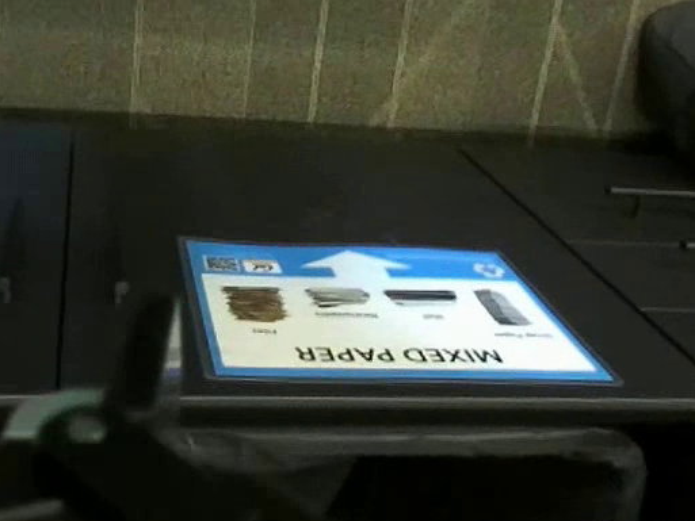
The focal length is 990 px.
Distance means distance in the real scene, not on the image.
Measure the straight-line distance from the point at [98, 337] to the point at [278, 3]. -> 66.1 centimeters
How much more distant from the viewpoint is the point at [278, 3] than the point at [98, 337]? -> 54.0 centimeters
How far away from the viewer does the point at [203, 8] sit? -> 118.9 centimeters
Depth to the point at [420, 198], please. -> 102.7 centimeters
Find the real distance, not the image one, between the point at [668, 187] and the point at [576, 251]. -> 28.6 centimeters
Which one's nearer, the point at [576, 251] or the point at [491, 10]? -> the point at [576, 251]
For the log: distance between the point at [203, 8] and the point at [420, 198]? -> 38.5 centimeters
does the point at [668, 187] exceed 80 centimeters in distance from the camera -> yep
